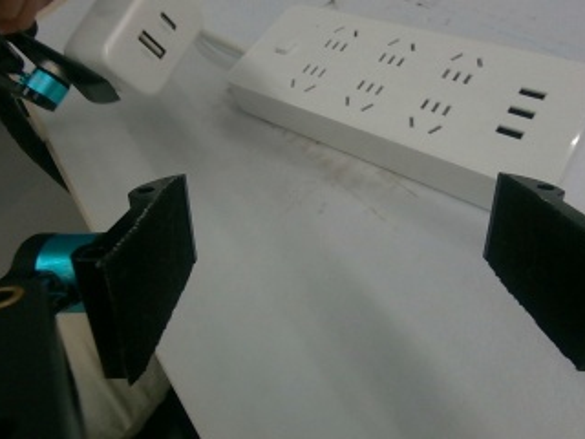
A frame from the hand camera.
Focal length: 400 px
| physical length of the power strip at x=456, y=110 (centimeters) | 21.0 |
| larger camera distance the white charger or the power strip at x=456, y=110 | power strip |
